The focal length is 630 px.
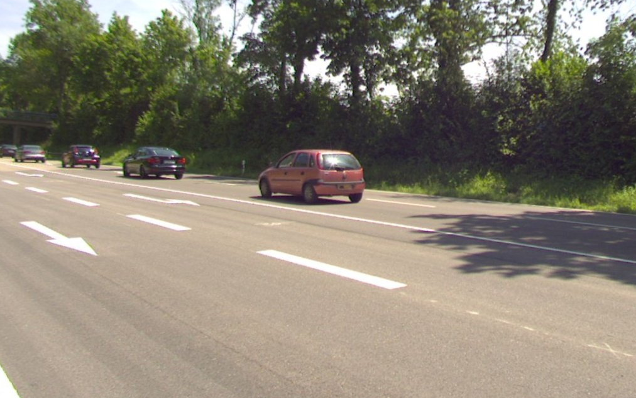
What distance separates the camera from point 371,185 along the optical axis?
610 inches

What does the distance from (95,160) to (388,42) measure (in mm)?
21278

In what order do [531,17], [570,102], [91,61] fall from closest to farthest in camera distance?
[570,102], [531,17], [91,61]

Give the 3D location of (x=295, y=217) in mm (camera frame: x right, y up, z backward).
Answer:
(-464, -364, -13859)

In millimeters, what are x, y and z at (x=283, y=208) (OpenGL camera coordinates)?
(-821, -215, -15950)

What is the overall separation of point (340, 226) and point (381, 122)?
22.0m

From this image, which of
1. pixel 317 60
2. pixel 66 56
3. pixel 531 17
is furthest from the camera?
pixel 66 56

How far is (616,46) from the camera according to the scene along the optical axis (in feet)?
66.5

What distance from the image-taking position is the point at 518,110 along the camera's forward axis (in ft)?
84.3

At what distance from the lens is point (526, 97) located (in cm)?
2565

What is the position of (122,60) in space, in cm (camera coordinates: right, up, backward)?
(-1920, 1354, -6565)

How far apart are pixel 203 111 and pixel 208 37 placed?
9126mm

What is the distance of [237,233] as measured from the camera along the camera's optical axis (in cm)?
1141

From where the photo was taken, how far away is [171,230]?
12000 mm

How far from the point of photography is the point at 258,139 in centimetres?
4292

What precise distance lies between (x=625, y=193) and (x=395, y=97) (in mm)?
16015

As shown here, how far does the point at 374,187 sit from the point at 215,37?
37.4 m

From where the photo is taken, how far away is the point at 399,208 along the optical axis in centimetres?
1622

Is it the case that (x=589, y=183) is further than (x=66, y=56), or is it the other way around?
(x=66, y=56)

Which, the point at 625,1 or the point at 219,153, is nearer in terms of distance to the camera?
the point at 625,1

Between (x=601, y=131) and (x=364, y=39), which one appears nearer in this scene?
(x=601, y=131)

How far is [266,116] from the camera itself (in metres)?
41.9

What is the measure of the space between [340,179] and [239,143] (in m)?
30.8
